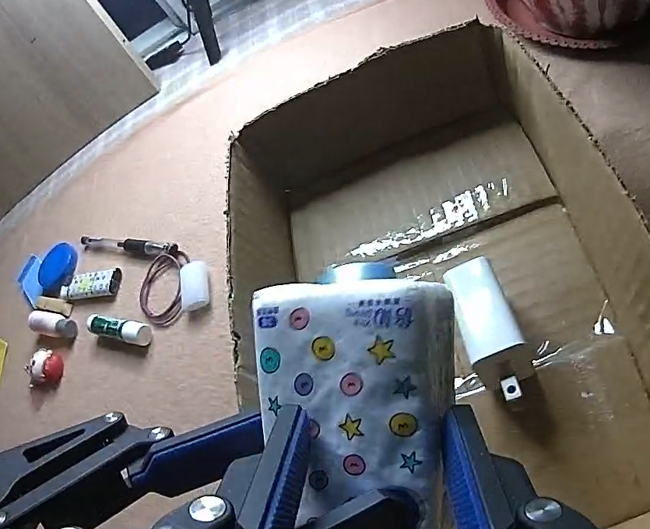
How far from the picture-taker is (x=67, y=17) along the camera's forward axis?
423mm

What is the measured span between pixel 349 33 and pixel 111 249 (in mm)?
282

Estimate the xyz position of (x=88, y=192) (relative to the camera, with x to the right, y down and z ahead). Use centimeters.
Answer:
(-25.9, -8.1, 47.7)

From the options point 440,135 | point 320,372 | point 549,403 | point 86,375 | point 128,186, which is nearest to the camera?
point 320,372

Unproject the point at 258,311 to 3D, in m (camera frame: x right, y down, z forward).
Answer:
(-0.019, 0.013, 0.136)

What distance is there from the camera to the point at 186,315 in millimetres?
320

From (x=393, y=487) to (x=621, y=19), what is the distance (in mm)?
308

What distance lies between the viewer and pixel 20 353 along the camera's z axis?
418mm

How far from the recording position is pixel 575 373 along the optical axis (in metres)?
0.19

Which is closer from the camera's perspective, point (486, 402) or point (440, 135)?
point (486, 402)

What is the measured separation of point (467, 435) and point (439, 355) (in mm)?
22

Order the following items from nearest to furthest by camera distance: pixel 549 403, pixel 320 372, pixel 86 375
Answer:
pixel 320 372, pixel 549 403, pixel 86 375

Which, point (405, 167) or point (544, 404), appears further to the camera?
point (405, 167)

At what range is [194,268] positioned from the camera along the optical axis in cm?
32.0

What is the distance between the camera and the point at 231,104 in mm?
414

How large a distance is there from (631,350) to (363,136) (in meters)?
0.20

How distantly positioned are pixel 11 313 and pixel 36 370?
5.88 inches

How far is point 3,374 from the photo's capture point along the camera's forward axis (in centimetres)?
42.1

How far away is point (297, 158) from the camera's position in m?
0.30

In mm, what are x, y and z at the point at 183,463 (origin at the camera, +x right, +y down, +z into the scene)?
(-45, 60, 134)

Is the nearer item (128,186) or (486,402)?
(486,402)

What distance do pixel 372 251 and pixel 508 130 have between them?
4.22 inches

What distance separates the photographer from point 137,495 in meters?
0.13
